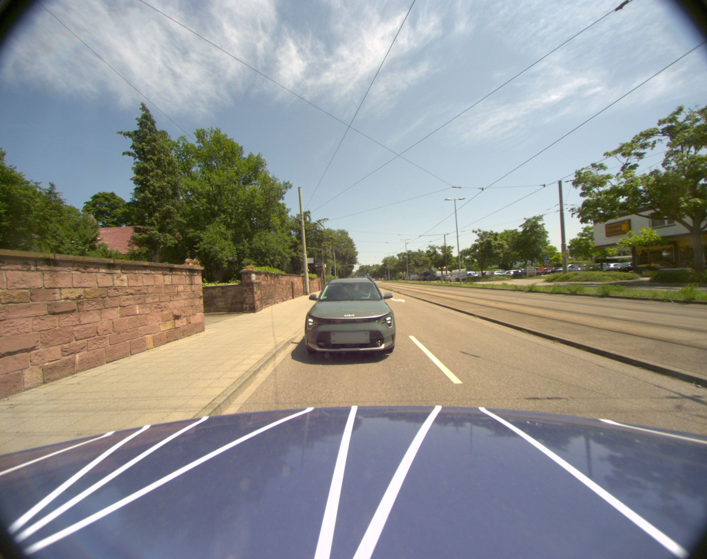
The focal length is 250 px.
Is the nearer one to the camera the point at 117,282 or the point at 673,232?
the point at 117,282

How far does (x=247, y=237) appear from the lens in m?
30.1

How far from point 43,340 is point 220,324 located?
20.7ft

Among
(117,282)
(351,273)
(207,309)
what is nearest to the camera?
(117,282)

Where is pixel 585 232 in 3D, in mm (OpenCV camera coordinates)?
(45524, -9686, 48937)

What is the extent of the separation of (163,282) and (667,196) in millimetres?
27862

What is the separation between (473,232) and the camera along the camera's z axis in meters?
45.5

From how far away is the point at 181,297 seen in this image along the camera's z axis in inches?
263

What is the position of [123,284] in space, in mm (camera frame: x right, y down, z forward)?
(-4668, 39, 5016)

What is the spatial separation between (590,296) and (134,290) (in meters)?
17.3

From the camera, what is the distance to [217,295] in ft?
40.4

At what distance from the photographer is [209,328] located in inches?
361

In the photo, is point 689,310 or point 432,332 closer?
point 432,332

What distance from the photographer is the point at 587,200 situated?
2003cm

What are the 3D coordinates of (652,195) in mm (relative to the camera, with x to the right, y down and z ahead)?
(19625, -5732, 16351)

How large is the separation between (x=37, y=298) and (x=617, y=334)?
36.5ft

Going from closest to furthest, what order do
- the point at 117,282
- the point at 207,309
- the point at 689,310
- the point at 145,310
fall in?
1. the point at 117,282
2. the point at 145,310
3. the point at 689,310
4. the point at 207,309

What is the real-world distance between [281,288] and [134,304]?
11.6 m

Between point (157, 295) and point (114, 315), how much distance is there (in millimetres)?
1119

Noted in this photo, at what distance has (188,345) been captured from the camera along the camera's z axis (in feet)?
21.4

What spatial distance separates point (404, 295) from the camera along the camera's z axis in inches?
863

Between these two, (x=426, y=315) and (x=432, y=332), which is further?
(x=426, y=315)

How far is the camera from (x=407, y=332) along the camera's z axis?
761cm
